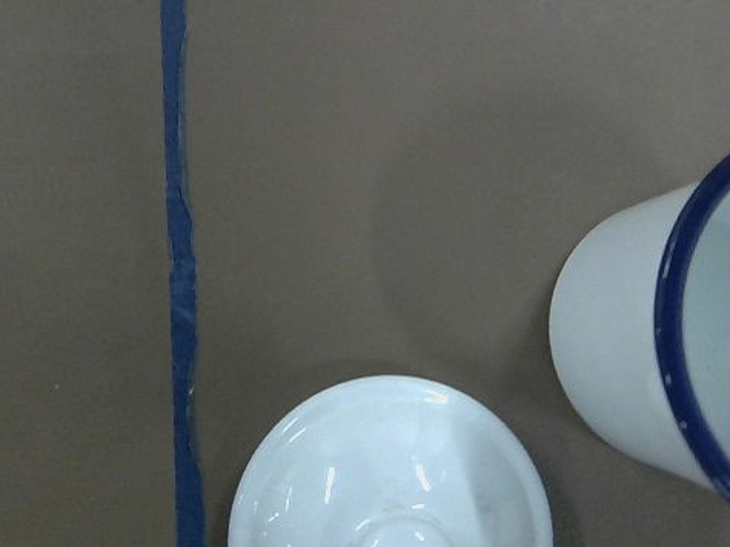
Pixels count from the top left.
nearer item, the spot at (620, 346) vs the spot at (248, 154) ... spot at (620, 346)
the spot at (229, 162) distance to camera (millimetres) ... 254
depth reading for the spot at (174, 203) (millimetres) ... 252
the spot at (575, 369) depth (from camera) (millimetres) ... 235
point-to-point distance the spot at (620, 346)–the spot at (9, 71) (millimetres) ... 223
